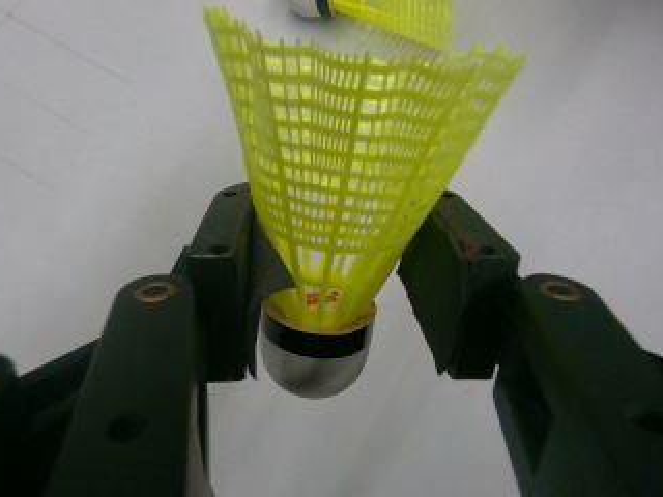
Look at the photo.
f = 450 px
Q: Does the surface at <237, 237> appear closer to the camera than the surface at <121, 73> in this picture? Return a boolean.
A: True
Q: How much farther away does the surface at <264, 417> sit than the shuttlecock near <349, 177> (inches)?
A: 4.2 inches
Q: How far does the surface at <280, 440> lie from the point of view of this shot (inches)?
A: 7.1 inches
